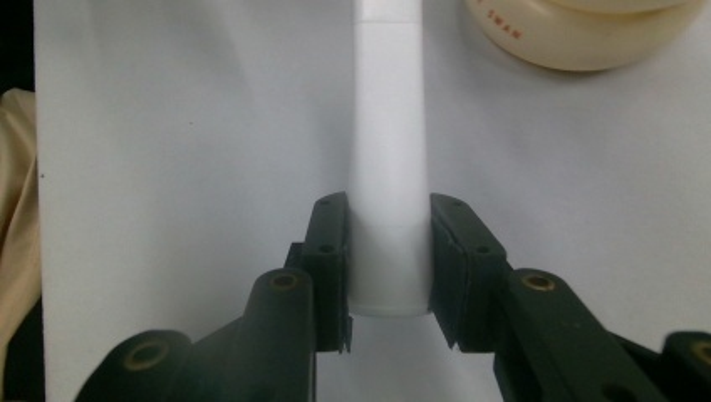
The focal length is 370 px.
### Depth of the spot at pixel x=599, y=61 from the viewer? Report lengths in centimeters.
~15.2 cm

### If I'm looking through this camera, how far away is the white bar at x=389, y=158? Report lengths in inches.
~3.3 in

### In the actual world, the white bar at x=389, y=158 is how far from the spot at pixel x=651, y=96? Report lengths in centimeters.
~15.1 cm

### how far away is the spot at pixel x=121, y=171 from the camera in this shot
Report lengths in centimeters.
~17.3 cm

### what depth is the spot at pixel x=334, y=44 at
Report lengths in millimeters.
~185 mm

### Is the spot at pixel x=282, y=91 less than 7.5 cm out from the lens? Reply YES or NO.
NO

